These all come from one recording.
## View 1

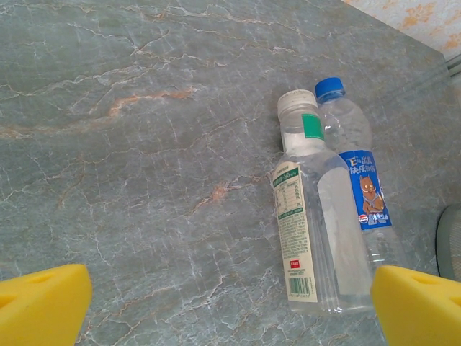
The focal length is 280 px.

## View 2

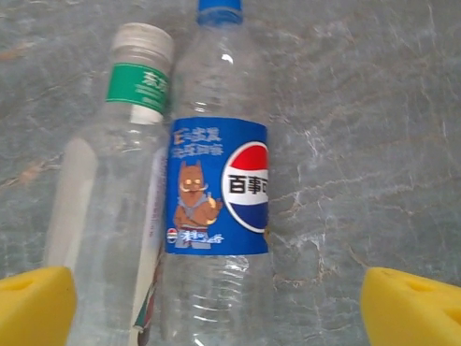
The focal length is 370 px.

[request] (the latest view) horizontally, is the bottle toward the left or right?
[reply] left
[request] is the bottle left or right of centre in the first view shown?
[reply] right
